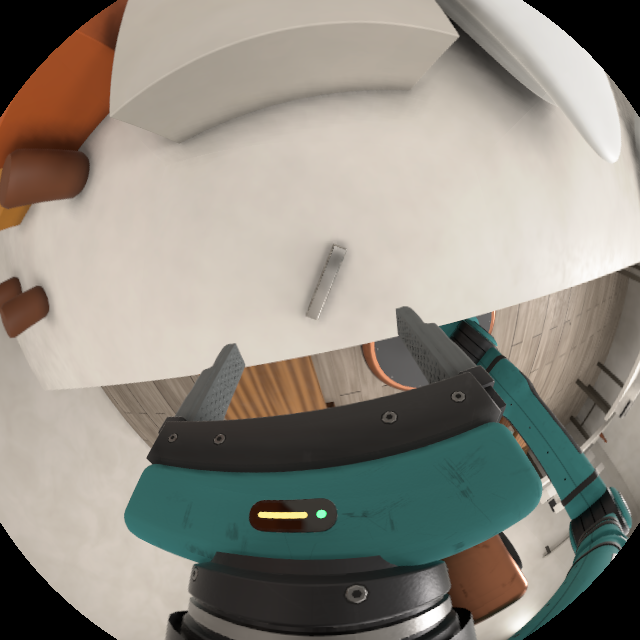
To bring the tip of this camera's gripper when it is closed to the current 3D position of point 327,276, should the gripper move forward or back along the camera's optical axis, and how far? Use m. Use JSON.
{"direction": "forward", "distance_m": 0.093}

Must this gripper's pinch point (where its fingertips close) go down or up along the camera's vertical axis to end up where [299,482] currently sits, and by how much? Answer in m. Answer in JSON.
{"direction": "down", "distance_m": 0.024}

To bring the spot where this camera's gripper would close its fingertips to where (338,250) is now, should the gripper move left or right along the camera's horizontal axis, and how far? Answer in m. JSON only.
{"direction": "right", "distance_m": 0.022}

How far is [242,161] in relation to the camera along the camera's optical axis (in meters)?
0.195

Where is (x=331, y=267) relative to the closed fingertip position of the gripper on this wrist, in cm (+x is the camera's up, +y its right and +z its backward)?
(6.9, 1.5, -8.9)

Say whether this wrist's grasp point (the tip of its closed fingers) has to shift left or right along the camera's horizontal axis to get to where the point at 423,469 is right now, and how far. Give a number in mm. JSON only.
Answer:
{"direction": "right", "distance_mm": 25}

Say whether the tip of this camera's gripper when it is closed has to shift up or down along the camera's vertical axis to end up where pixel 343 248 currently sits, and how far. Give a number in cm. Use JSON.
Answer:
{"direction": "up", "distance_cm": 8.9}

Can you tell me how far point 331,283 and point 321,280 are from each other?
12mm

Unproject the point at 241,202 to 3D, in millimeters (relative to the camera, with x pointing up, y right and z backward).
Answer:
(128, -85, -215)

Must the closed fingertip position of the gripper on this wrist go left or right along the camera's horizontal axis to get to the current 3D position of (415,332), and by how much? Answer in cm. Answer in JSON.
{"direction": "right", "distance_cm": 5.3}

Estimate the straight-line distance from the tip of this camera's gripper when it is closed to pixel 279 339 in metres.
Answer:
0.144

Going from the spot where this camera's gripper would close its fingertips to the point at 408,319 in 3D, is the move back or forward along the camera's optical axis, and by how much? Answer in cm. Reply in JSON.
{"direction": "back", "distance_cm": 2.6}

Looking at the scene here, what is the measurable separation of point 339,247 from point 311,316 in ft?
0.280

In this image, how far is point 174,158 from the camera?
184mm

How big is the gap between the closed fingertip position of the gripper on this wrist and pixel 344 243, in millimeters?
132

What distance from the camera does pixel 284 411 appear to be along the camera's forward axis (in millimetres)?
851

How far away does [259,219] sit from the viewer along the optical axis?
22.5 cm

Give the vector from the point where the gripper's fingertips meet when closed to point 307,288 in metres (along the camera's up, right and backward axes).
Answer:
(0.049, -0.012, -0.107)

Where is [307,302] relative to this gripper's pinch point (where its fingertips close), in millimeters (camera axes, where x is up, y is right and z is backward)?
(33, -12, -114)
